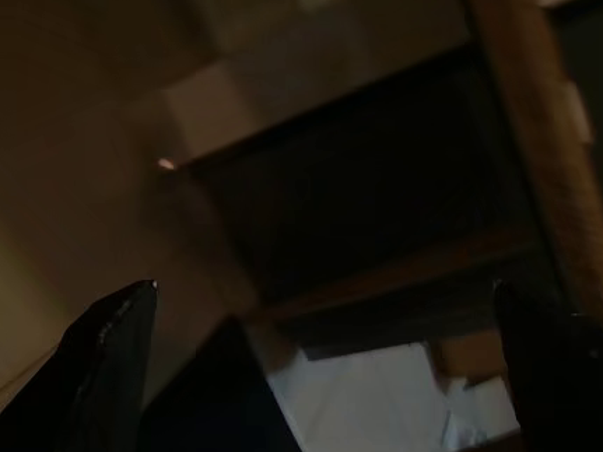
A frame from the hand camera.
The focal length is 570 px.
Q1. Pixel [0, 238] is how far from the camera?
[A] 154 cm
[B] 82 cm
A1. [B] 82 cm

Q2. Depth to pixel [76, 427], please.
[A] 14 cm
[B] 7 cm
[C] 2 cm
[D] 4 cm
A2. [B] 7 cm

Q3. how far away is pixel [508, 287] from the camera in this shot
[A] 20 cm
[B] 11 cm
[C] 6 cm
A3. [B] 11 cm

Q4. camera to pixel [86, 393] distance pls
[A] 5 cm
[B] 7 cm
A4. [B] 7 cm

